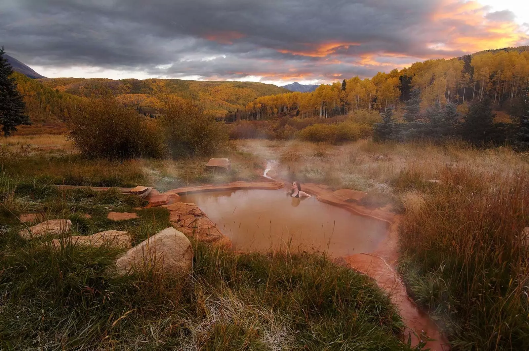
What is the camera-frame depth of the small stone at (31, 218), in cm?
355.3
